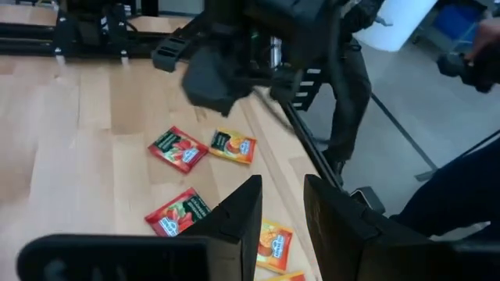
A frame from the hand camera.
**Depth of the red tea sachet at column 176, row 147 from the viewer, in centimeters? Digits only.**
41.0

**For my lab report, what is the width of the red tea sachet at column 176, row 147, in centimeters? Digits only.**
7.5

